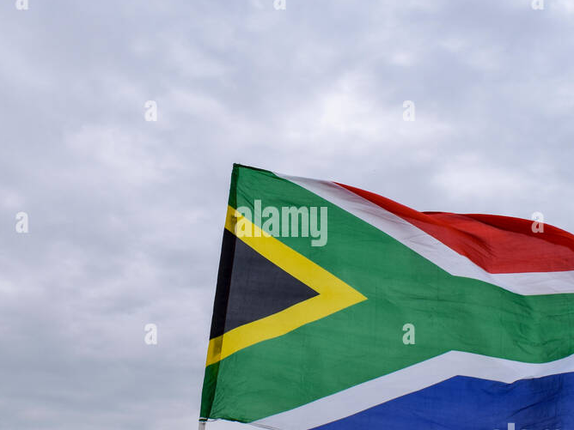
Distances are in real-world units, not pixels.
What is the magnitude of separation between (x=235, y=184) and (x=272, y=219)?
396 mm

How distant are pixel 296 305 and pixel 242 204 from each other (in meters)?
0.87

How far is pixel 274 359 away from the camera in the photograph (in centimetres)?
599

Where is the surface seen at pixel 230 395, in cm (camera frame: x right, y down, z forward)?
(-38, 121, 575)

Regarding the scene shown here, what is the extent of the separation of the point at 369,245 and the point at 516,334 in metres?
1.29

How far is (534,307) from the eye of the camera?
650 centimetres

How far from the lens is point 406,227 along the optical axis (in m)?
6.81

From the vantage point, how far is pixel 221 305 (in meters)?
5.98

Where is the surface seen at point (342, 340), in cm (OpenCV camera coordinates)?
(40, 92, 626)

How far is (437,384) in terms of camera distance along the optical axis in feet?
20.1

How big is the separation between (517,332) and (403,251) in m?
1.05

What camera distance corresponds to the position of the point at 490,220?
23.1 ft

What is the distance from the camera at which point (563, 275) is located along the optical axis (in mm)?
6608

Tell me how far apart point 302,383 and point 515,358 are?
5.19ft

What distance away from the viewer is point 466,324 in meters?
6.38

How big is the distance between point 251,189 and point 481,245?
1.88 meters

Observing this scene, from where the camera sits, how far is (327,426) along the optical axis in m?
5.92

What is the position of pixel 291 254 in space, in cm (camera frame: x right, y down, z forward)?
(4, 30, 647)
